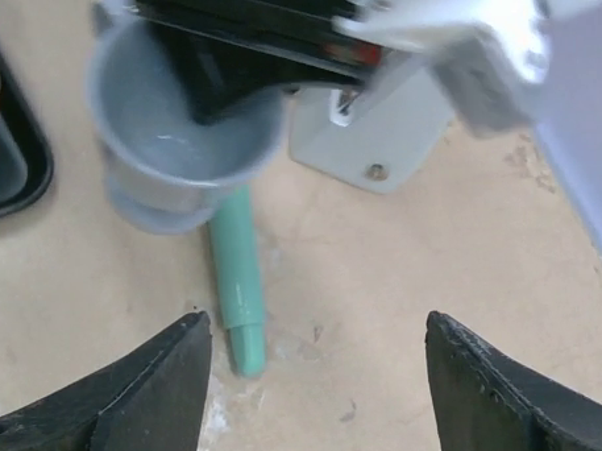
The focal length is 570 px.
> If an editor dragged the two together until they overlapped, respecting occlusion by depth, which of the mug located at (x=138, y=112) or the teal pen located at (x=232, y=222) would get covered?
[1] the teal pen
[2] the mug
[1]
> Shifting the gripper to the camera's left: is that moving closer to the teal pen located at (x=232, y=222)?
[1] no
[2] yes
[2]
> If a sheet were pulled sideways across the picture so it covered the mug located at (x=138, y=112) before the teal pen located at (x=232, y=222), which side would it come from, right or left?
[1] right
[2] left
[2]
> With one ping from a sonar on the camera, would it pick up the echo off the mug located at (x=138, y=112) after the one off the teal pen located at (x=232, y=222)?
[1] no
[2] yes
[1]
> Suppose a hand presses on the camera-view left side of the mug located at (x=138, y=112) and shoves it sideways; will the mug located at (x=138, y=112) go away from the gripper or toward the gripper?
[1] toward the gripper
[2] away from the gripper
[1]
